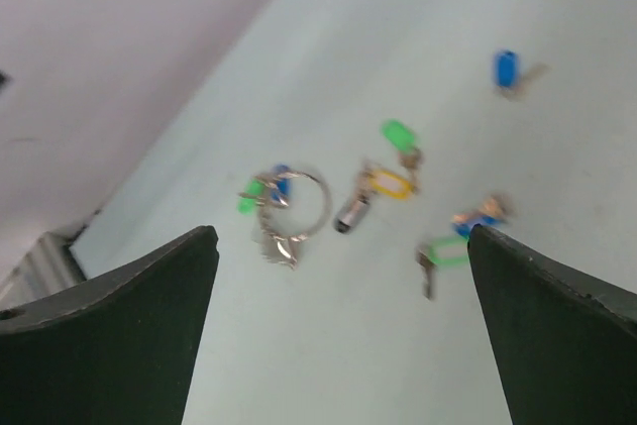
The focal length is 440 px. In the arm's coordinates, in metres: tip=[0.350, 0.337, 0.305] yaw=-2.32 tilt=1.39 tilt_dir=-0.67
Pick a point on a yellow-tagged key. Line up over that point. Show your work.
Yellow-tagged key: at (390, 185)
Spot straight below the gripper: (477, 342)
Gap right in the picture: about -0.066 m
Gap up in the picture: about 0.162 m
Picture right, in the arm's axes = (cos(yaw), sin(yaw)) = (cos(-2.32), sin(-2.32)) = (-0.681, -0.732)
Picture up, in the arm's axes = (-sin(yaw), cos(yaw)) = (0.732, -0.681)
Move = gap right * picture right + gap up * picture up = -0.066 * (-0.681, -0.732) + 0.162 * (0.732, -0.681) = (0.164, -0.062) m
Target = tip + move = (0.350, 0.337) + (0.164, -0.062) = (0.514, 0.275) m
Distance to move = sqrt(0.164^2 + (-0.062)^2) = 0.175 m
Lined up already (within 0.02 m)? 0.175 >= 0.02, so no
